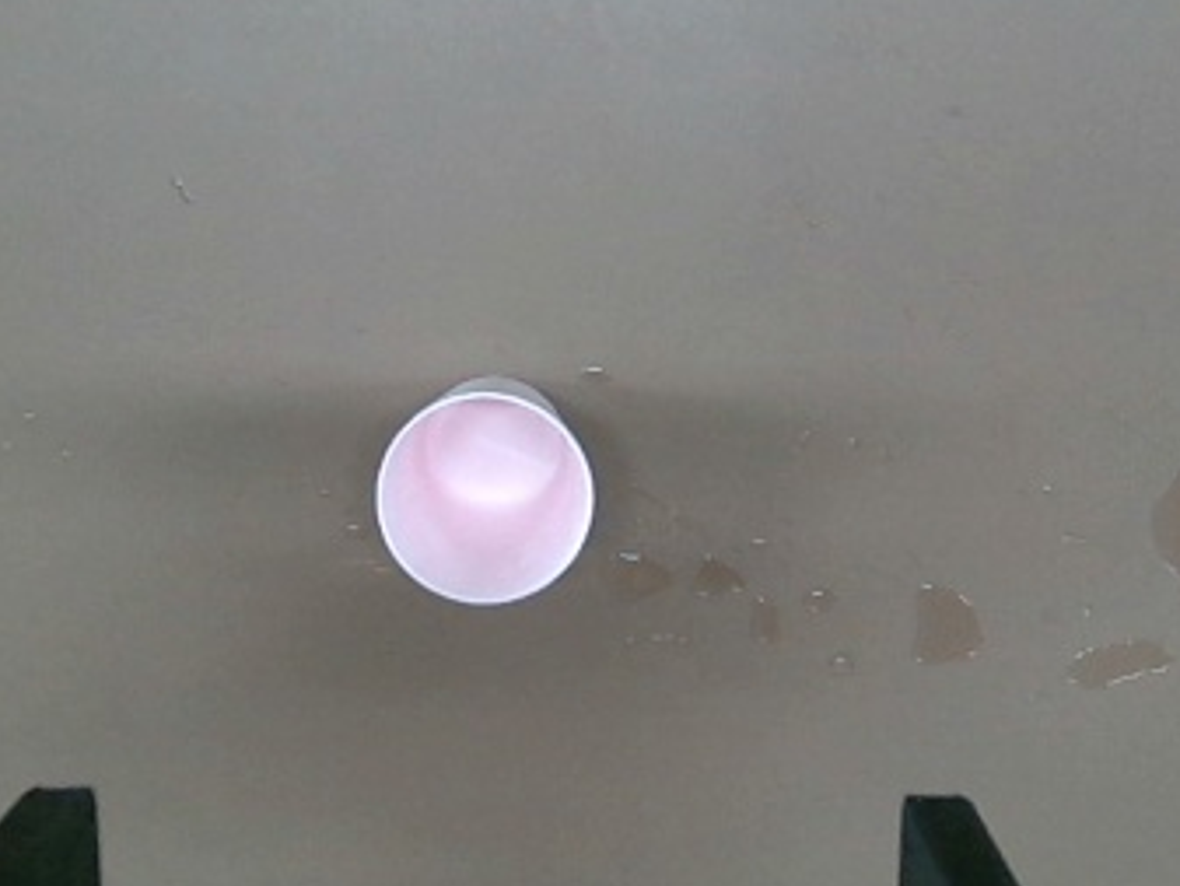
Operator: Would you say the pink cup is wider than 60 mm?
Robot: Yes.
